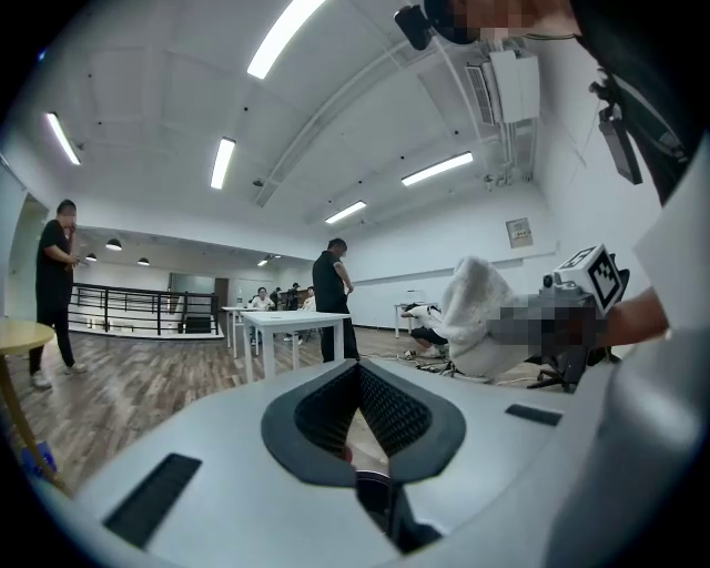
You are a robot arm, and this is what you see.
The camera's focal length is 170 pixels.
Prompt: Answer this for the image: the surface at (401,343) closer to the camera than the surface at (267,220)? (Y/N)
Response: Y

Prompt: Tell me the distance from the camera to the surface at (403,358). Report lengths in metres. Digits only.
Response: 2.17

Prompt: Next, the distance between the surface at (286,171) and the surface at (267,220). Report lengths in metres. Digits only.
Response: 1.67

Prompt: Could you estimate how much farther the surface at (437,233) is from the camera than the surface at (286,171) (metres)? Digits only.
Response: 0.74

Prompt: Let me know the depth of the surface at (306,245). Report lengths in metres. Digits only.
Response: 4.89

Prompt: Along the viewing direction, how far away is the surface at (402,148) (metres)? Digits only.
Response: 2.43

